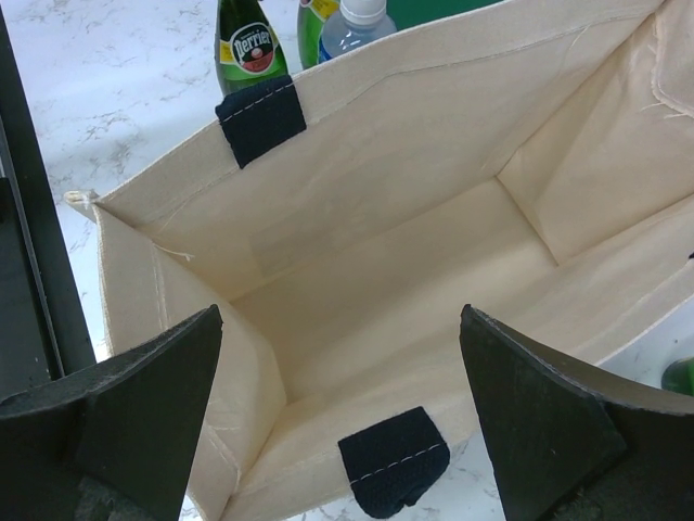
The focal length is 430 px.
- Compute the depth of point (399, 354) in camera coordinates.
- The depth is 0.396 meters.
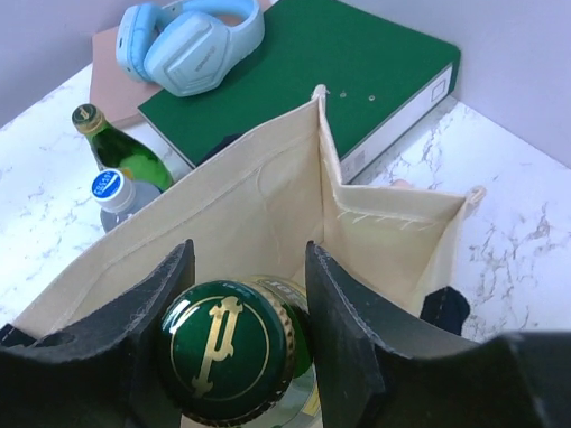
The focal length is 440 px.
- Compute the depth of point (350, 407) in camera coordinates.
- The depth is 0.078 meters.
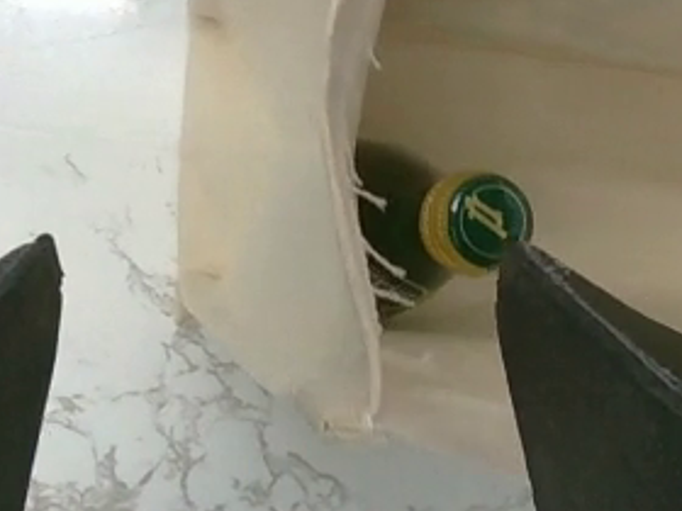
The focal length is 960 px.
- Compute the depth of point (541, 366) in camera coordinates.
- The depth is 0.131 meters.
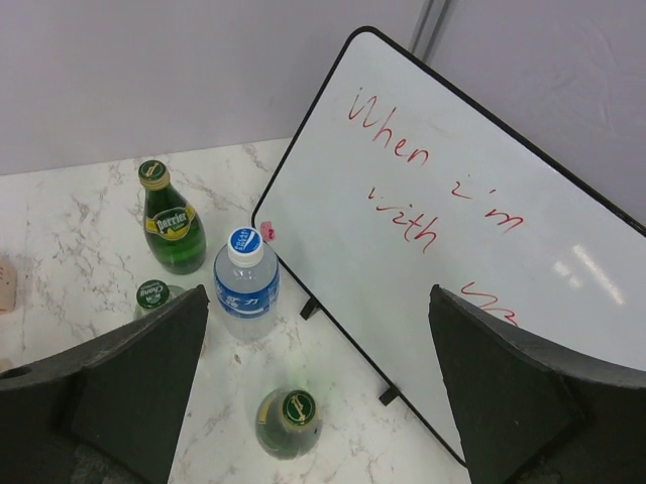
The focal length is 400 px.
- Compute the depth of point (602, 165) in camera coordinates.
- The depth is 0.362 meters.
